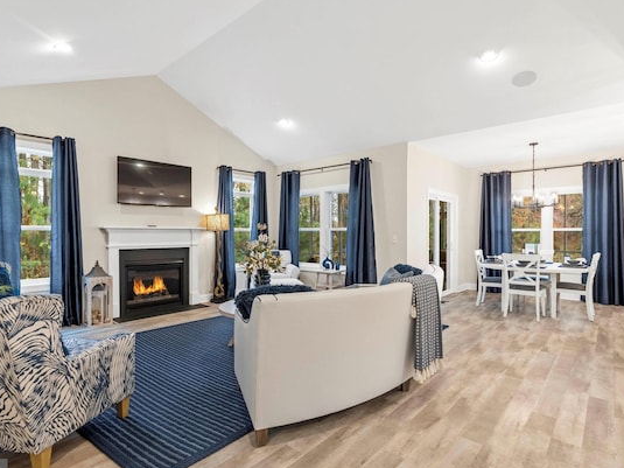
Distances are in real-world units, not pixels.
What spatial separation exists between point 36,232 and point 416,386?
484 centimetres

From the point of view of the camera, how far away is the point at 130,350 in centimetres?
221

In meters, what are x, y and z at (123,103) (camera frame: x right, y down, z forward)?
(-2.69, -1.86, 5.01)

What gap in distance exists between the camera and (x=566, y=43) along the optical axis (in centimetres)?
345

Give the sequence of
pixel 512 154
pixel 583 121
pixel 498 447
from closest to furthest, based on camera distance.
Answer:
pixel 498 447 < pixel 583 121 < pixel 512 154

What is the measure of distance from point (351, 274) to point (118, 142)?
13.2ft

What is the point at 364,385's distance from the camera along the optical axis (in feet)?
7.63

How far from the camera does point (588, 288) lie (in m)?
5.01

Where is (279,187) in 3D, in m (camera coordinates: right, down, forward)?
(-0.66, -0.93, 7.14)

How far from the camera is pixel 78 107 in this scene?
461 centimetres

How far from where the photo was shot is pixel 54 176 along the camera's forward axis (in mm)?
4367

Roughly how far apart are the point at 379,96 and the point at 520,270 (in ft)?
10.2

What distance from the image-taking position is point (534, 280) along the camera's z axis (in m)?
5.29

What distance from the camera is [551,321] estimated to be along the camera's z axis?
4.89 m

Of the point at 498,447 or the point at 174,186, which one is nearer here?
the point at 498,447

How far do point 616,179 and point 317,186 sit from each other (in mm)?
4813

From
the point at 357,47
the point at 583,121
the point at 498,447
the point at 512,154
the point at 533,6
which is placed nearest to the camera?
the point at 498,447

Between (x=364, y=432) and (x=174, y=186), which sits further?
(x=174, y=186)

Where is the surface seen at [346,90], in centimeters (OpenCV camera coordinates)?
(45, -186, 469)

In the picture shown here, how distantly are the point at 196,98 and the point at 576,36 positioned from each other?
480 cm

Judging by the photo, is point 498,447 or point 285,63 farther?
point 285,63

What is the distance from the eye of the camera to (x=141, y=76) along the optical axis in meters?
5.14

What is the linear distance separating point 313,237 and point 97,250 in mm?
3659
